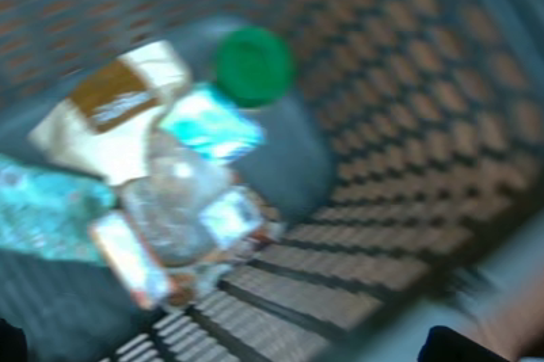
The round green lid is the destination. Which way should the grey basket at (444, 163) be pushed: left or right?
left
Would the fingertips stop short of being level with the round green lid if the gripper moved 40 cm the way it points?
no
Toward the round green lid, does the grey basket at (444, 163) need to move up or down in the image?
up
